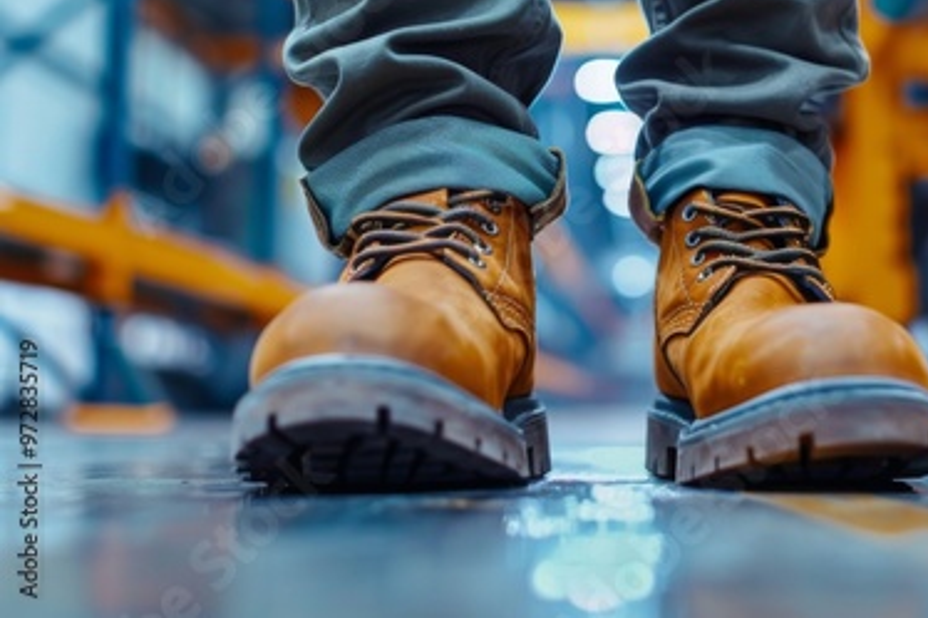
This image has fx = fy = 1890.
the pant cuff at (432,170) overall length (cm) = 15.7
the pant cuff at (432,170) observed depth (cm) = 112.5
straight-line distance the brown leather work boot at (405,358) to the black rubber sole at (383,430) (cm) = 4.5
